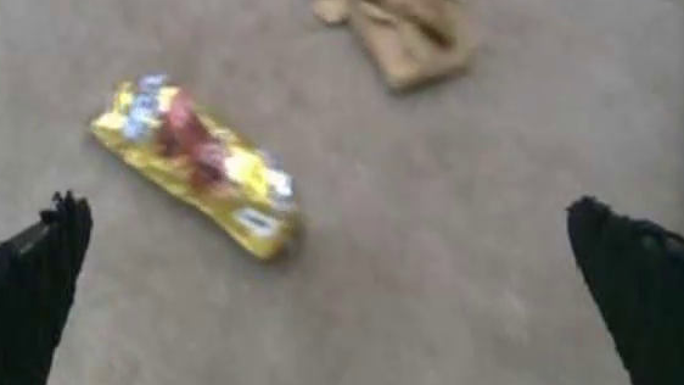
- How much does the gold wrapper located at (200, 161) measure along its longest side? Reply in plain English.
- 19 cm, roughly.
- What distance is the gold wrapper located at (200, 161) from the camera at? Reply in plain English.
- 48 cm, roughly.
